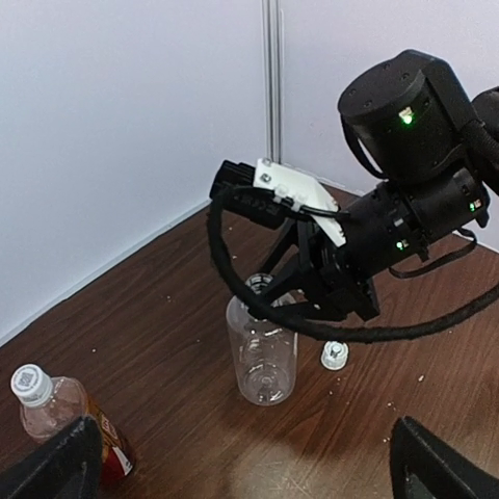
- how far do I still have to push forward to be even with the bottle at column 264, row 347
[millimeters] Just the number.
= 194
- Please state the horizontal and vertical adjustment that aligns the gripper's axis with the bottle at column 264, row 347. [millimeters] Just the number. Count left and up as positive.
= -18, -119
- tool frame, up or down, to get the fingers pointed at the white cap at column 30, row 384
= down
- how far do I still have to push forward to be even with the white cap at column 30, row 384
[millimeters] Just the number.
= 98
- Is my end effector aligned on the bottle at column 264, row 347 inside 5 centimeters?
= No
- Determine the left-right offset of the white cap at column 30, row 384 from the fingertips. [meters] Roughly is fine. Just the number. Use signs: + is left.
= +0.16
